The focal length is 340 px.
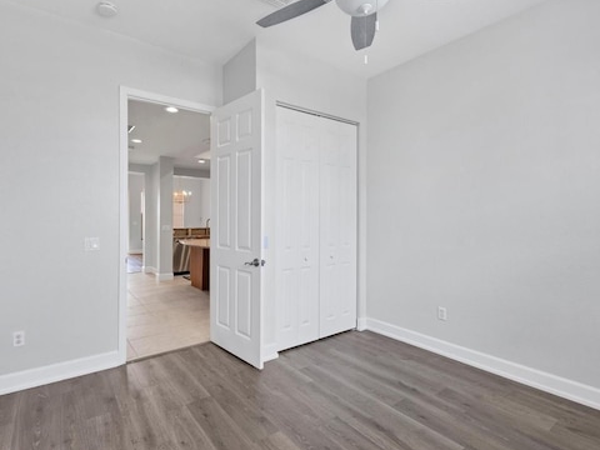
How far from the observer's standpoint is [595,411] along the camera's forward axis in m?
2.44

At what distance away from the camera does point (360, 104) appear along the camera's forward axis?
390cm

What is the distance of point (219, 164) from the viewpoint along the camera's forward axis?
10.7ft

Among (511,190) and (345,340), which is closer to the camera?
(511,190)

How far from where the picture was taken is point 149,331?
12.3ft

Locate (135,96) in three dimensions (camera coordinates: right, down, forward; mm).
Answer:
(-1511, -1178, 2935)

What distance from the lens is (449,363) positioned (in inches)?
124

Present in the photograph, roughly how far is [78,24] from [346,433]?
368cm

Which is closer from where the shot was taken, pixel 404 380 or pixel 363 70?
pixel 404 380

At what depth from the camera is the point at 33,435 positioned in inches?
77.1

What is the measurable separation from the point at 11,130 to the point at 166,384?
2269 mm

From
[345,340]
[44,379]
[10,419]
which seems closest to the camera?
[10,419]

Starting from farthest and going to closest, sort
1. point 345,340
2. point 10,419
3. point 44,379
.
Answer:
point 345,340
point 44,379
point 10,419

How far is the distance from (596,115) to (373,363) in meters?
2.55

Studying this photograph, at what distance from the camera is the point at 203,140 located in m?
6.01

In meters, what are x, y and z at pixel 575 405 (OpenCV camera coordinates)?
(1.91, 1.25, 2.51)

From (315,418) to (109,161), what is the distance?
102 inches

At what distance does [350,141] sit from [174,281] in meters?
4.87

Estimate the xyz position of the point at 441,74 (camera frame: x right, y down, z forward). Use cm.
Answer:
(136, -146, 327)

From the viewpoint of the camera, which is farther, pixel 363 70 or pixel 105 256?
pixel 363 70

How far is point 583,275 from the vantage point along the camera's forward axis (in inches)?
99.9

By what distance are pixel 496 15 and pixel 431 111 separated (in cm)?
89

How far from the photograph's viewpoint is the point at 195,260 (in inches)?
253
